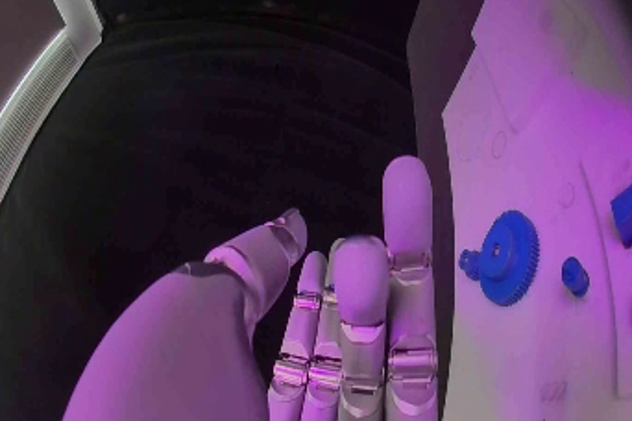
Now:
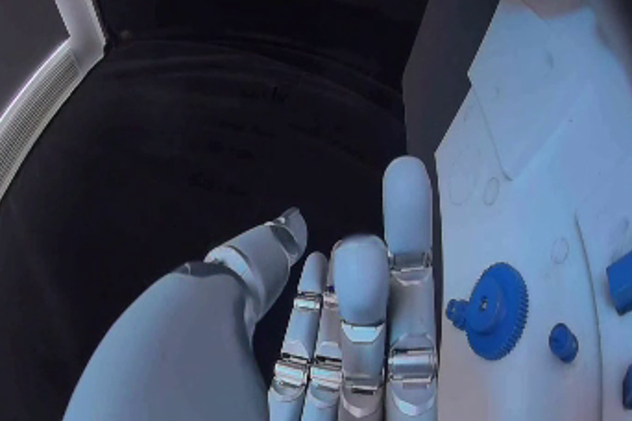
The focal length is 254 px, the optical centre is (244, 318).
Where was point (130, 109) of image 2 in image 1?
[131, 91]
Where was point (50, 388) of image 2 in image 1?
[65, 372]
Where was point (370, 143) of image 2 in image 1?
[375, 110]
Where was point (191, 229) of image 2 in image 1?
[199, 204]
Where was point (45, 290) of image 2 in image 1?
[55, 276]
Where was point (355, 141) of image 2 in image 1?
[360, 109]
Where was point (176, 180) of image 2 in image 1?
[182, 156]
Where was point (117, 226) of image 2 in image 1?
[125, 206]
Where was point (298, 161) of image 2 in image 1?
[304, 131]
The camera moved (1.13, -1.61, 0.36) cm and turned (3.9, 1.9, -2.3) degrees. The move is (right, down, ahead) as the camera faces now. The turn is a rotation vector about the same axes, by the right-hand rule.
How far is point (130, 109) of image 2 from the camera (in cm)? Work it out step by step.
In image 1: (131, 91)
Lens distortion: too large to triangulate
Depth ≈ 82.2 cm
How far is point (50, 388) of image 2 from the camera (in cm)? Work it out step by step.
In image 1: (65, 372)
Lens distortion: too large to triangulate
Depth ≈ 58.2 cm
